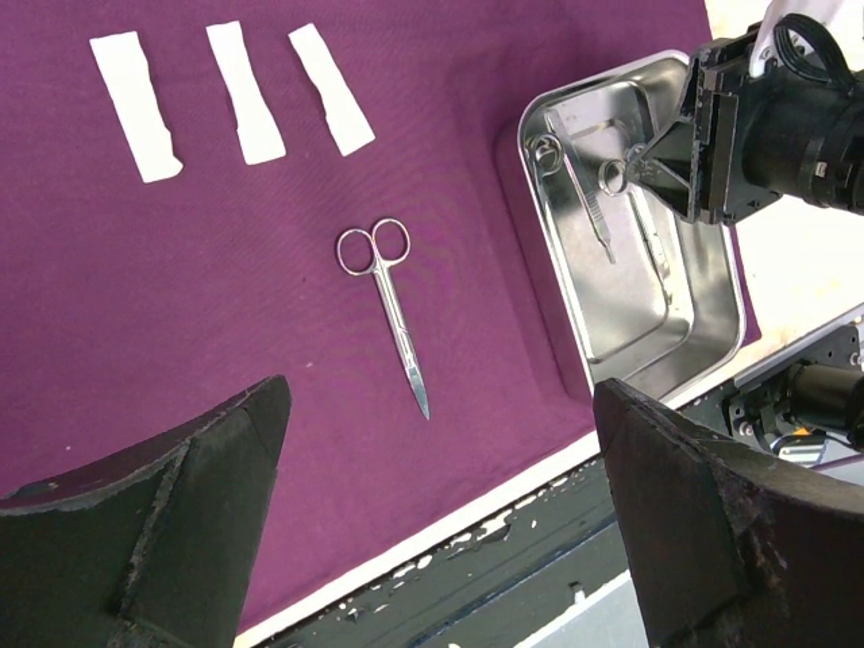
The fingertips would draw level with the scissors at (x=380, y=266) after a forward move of 165 mm.
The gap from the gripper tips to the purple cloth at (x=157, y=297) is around 214 mm.
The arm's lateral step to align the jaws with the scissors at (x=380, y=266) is 40 mm left.
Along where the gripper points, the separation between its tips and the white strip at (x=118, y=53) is 193 mm.
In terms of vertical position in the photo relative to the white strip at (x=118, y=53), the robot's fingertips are further down.
